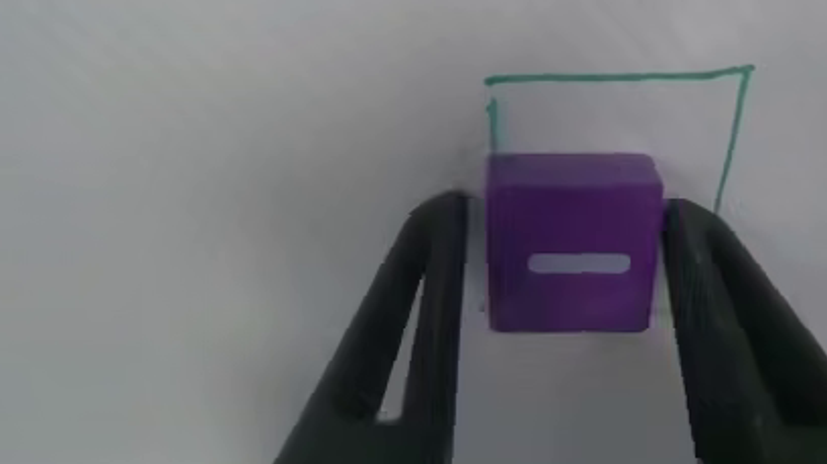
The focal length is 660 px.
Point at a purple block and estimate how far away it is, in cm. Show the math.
Position in the image: (572, 201)
Endpoints: (574, 155), (574, 331)
Apparent size = 331 - 155 = 176 px
Physical size ≈ 3.2 cm
Distance = focal length * physical size / apparent size = 660 * 3.2 / 176 = 12.0 cm
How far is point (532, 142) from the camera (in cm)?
12.1
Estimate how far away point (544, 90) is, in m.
0.117
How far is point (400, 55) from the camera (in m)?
0.114
